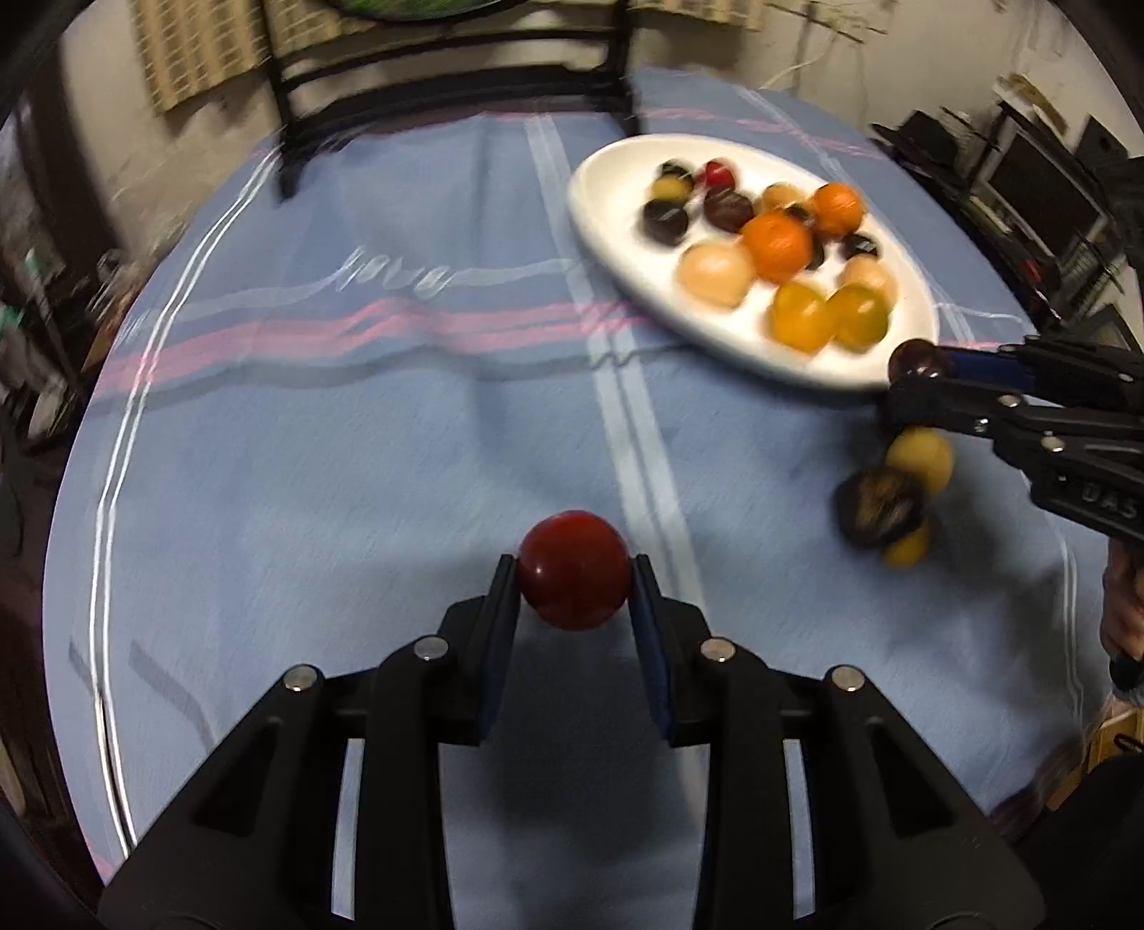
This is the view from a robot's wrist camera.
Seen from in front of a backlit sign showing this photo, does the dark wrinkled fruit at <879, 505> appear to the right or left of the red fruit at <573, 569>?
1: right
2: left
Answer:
1: right
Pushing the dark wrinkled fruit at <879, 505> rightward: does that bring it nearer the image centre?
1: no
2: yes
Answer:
1: no
